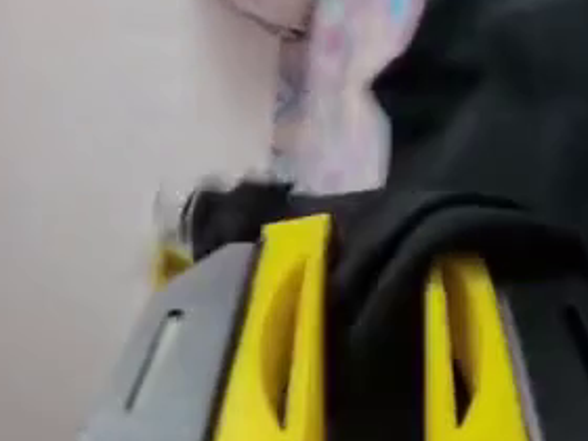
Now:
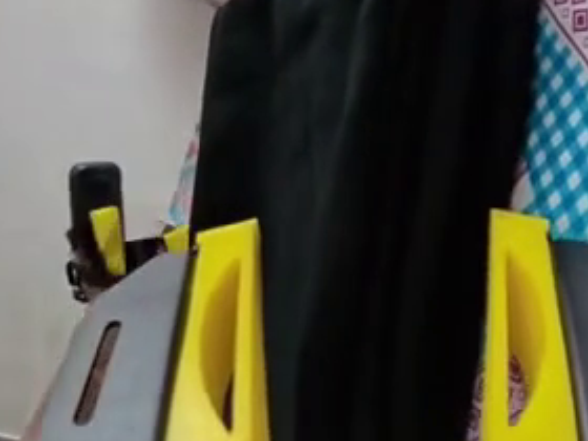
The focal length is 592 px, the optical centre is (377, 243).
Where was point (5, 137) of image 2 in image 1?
[80, 193]
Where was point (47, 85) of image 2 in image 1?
[115, 135]
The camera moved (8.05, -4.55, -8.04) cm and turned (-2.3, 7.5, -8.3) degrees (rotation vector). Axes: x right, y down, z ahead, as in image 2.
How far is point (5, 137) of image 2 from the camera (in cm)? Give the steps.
In image 1: (80, 193)
Lens distortion: too large to triangulate
Depth ≈ 205.0 cm
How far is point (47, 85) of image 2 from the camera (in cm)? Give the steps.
In image 1: (115, 135)
Lens distortion: too large to triangulate
Depth ≈ 205.3 cm
